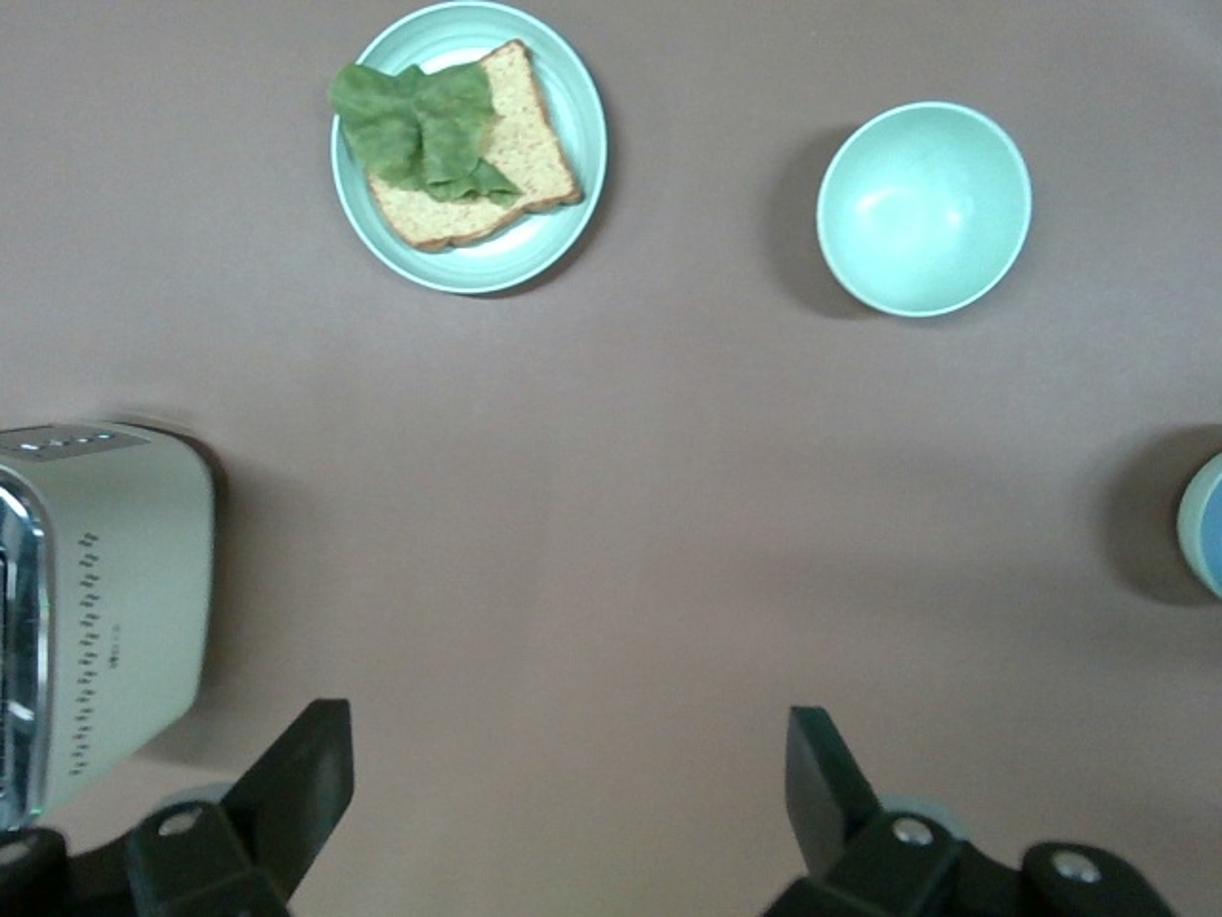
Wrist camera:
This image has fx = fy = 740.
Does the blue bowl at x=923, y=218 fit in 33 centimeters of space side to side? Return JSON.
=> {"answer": true}
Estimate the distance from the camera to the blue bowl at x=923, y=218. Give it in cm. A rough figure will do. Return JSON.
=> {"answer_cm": 52}
